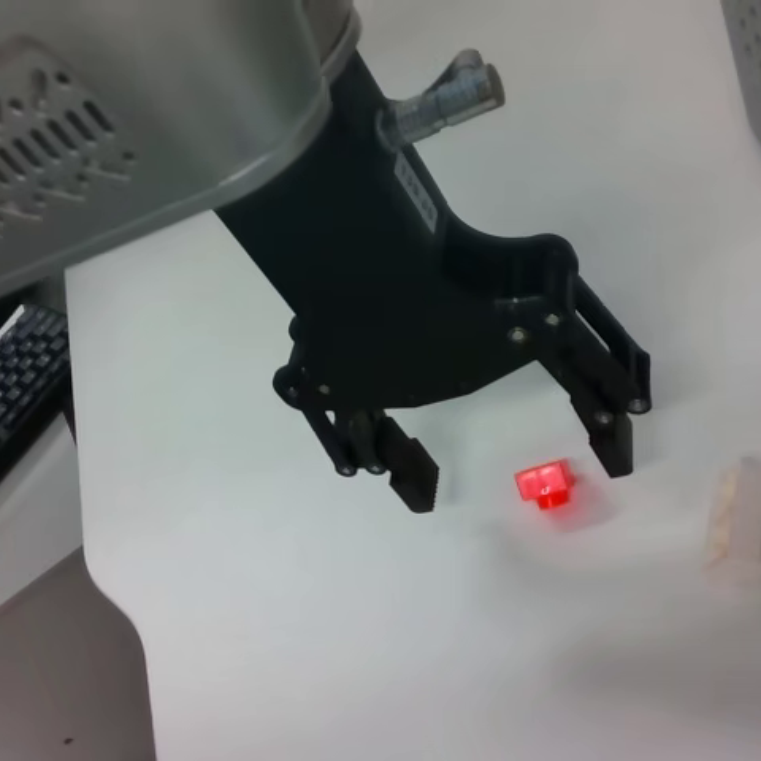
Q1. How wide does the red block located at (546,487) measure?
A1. 1.9cm

